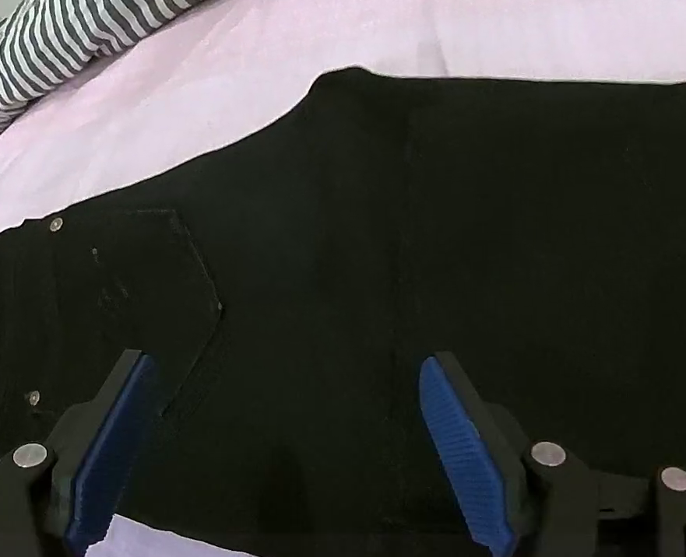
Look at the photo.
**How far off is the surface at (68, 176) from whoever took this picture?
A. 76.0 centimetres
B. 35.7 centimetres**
B

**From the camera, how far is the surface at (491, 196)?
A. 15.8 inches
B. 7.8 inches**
B

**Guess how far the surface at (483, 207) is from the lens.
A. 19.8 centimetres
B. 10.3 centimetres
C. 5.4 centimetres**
A

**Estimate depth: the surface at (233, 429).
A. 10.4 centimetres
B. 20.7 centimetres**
B

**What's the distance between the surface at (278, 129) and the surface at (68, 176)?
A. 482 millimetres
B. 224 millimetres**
B

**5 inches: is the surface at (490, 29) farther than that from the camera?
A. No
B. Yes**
B

